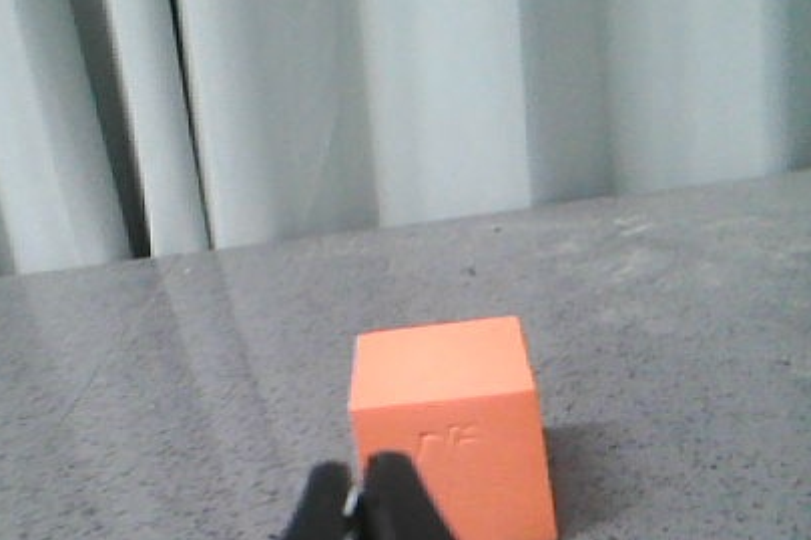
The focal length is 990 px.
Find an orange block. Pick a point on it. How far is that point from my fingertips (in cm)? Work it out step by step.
Where the fingertips would meet: pixel (382, 533), depth: about 11.7 cm
Orange block: pixel (440, 394), depth: about 31.9 cm
Forward = object depth - fingertip depth = 31.9 - 11.7 = 20.2 cm
Right of the fingertips: about 2.4 cm
Down from the fingertips: about 1.1 cm
Straight-line distance = sqrt(forward^2 + right^2 + down^2) = sqrt(20.2^2 + 2.4^2 + 1.1^2) = 20.4 cm
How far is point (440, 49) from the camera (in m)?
0.654
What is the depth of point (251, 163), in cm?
68.7
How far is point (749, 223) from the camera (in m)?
0.582
